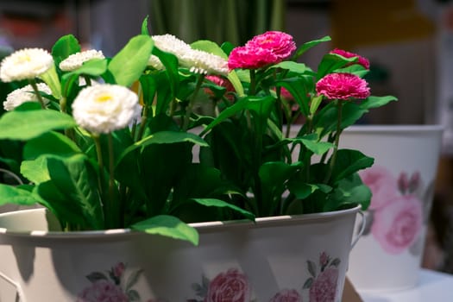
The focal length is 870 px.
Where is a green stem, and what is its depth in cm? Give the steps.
Pixel: (112, 187)
Endpoints: (109, 133), (116, 227)
Span in pixels = √((116 - 109)² + (227 - 133)²) = 94 px
True span ≈ 6.4 cm
Depth = focal length × true span / span in pixels = 870 × 6.4 / 94 = 59.2 cm
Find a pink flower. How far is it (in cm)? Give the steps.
Pixel: (262, 51)
Endpoints: (228, 62), (292, 40)
Span in pixels = √((292 - 228)² + (62 - 40)²) = 68 px
True span ≈ 4.7 cm
Depth = focal length × true span / span in pixels = 870 × 4.7 / 68 = 60.1 cm
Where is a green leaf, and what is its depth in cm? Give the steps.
Pixel: (165, 141)
Endpoints: (118, 157), (199, 136)
Span in pixels = √((199 - 118)² + (157 - 136)²) = 84 px
True span ≈ 5.5 cm
Depth = focal length × true span / span in pixels = 870 × 5.5 / 84 = 57.0 cm
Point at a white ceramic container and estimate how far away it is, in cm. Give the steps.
Pixel: (393, 203)
Endpoints: (385, 289), (402, 125)
Span in pixels = √((402 - 385)² + (289 - 125)²) = 165 px
True span ≈ 16.2 cm
Depth = focal length × true span / span in pixels = 870 × 16.2 / 165 = 85.4 cm
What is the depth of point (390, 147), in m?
0.84
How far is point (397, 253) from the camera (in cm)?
86.3
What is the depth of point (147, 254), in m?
0.57
